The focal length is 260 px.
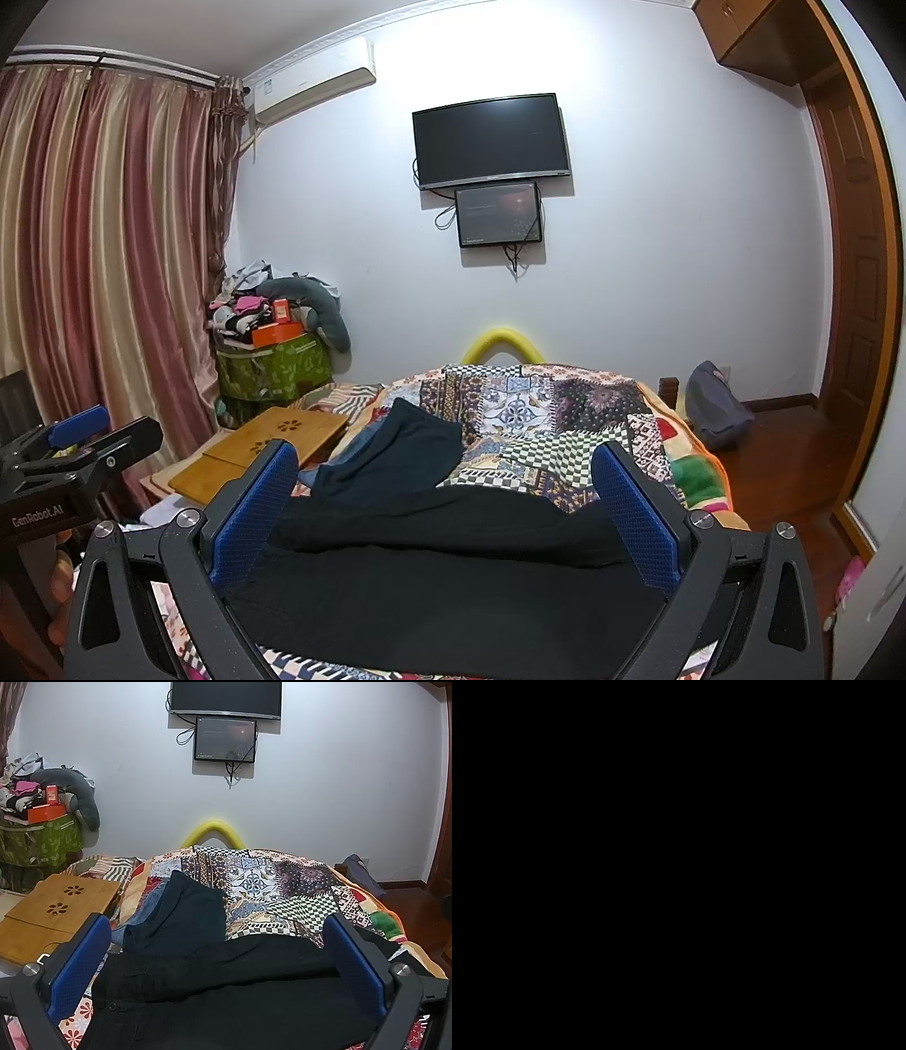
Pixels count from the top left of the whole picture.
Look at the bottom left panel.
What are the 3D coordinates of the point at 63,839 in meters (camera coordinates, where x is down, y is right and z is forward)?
(-0.155, -1.074, 1.435)

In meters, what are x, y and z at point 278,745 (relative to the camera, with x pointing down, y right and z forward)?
(-0.818, 0.371, 1.585)

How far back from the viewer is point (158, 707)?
1.442 metres

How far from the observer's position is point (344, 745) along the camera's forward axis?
5.224 feet

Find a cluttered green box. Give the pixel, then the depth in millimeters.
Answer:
(37,836), 1260 millimeters

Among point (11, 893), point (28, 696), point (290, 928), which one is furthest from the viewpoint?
point (28, 696)

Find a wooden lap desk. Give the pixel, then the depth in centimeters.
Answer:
[54, 912], 68.5 centimeters

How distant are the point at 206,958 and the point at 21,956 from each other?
1.650 feet

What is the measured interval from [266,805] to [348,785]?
26.89 inches

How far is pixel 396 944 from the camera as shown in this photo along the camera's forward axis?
516mm

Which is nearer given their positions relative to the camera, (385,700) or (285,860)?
(285,860)

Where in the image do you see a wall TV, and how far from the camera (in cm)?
(227, 687), 135.7 cm

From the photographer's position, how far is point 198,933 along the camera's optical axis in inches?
25.27

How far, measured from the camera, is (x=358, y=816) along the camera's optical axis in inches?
71.40

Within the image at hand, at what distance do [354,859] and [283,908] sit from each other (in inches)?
57.01

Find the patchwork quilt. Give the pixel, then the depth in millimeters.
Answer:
[278, 882], 958 millimeters

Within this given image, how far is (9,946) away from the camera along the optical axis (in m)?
0.489

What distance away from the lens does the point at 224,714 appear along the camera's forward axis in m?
1.438

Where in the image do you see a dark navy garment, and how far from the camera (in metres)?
(183, 920), 0.682 metres

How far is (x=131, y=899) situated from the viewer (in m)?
0.807

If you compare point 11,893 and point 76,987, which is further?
point 11,893

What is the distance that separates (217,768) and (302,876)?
103.7cm
